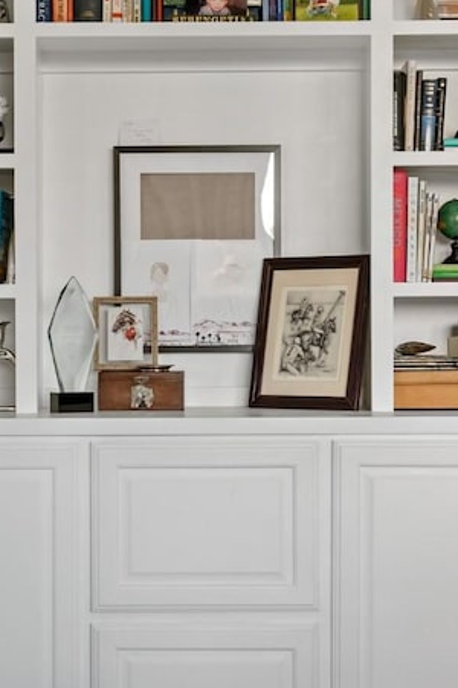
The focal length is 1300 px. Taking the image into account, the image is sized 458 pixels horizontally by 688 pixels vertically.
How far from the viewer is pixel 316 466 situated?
3049 mm

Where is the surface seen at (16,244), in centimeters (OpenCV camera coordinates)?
(-52, -24, 317)

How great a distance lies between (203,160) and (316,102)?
0.34m

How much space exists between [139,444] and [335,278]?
684 mm

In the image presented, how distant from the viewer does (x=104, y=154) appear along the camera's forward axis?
11.5 feet

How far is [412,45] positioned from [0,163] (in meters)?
1.11

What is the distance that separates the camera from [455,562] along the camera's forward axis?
10.0 feet

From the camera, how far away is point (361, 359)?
10.6 feet

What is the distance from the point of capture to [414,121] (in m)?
3.24

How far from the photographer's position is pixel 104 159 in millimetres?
3515

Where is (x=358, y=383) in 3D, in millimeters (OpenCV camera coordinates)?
(317, 97, 3207)

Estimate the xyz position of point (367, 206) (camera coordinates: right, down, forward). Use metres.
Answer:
(0.37, -0.37, 3.47)

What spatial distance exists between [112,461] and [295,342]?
0.60 meters

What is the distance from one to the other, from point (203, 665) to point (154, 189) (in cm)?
126

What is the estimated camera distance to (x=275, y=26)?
126 inches

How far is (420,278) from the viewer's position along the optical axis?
3.25m

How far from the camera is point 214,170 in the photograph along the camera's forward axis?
350 centimetres

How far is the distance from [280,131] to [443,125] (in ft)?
1.51
